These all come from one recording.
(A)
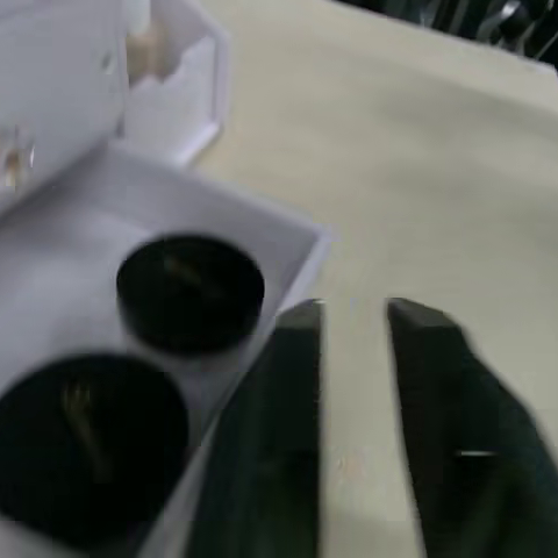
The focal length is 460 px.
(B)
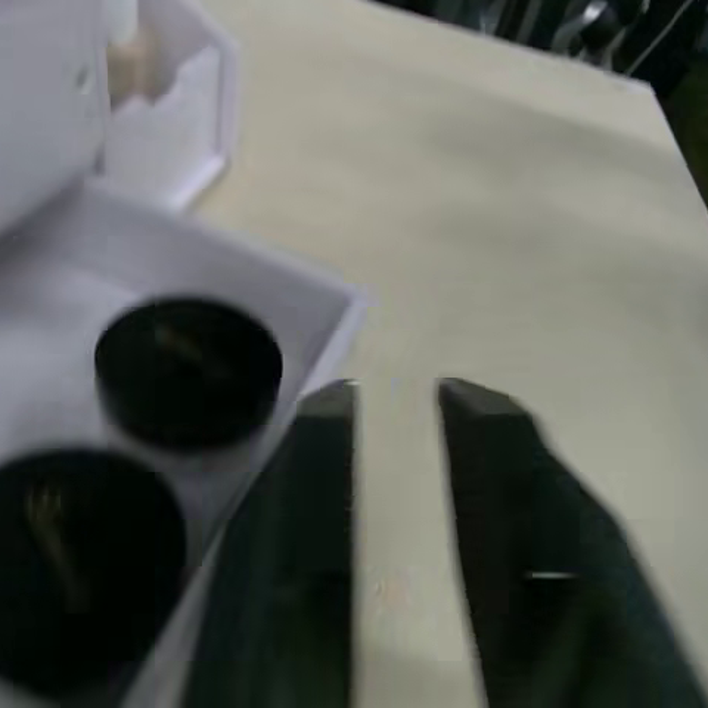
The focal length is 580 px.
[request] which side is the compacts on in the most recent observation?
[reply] left
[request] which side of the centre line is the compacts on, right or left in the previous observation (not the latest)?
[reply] left
